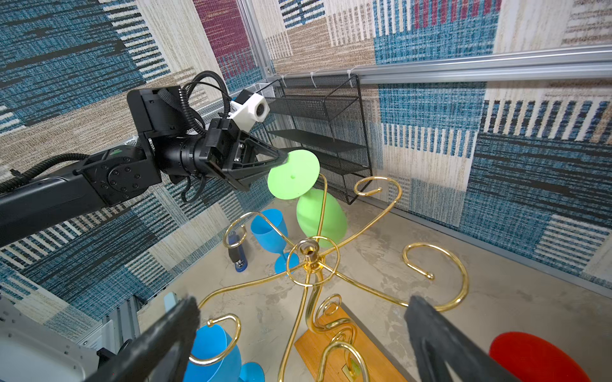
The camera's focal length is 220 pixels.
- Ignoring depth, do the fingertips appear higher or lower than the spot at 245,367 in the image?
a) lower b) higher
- b)
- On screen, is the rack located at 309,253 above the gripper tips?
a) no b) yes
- b)
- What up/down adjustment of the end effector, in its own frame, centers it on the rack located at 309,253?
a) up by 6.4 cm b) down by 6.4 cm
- b)
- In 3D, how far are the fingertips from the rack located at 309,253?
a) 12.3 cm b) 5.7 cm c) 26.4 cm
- a)
